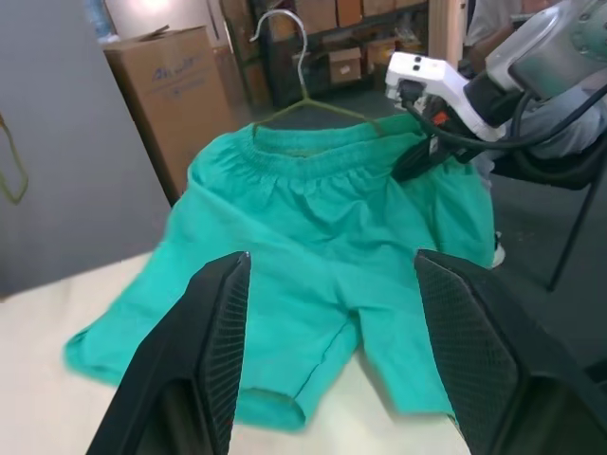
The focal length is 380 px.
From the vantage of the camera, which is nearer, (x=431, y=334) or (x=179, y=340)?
(x=179, y=340)

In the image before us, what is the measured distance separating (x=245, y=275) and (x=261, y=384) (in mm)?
212

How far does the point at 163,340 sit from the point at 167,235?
0.343 m

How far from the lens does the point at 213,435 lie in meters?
0.068

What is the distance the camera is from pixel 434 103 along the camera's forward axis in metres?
0.326

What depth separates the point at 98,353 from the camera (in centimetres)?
33.7

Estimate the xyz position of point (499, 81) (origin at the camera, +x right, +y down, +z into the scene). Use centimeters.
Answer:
(15.9, -12.0, 30.0)

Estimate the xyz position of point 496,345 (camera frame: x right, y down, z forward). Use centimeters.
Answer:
(3.3, 2.0, 6.4)

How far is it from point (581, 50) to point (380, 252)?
0.224 meters

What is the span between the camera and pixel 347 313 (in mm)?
316

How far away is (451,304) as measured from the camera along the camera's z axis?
0.081 m

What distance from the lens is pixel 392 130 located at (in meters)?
0.382

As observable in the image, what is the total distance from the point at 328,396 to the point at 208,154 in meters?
0.270

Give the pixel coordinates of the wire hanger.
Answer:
[303,99]

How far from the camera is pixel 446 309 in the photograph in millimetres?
84

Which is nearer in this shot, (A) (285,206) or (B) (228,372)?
(B) (228,372)

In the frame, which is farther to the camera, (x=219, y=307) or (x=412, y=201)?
(x=412, y=201)

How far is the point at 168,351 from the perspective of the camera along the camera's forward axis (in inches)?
2.51
